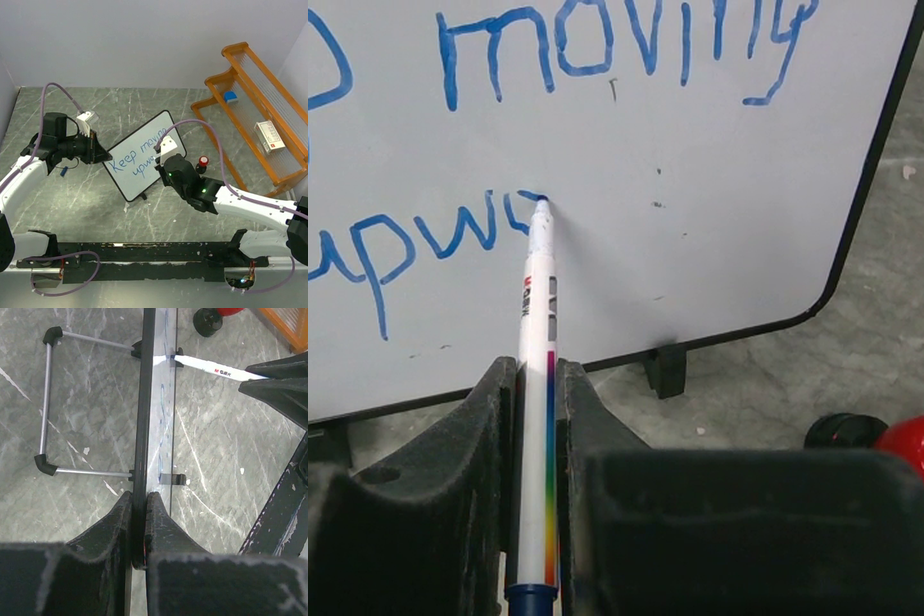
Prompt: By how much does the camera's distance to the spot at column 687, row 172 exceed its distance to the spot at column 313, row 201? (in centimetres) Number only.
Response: 2.8

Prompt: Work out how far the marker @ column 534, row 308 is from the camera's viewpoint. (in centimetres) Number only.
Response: 15.3

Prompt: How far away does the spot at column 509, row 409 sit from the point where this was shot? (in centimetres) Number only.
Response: 11.1

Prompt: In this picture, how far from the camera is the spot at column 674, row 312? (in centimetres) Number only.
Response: 23.4

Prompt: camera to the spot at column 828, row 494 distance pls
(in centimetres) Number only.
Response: 3.5

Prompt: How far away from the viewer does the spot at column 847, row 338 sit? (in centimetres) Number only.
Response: 31.6

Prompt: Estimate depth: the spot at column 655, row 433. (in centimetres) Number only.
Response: 28.2

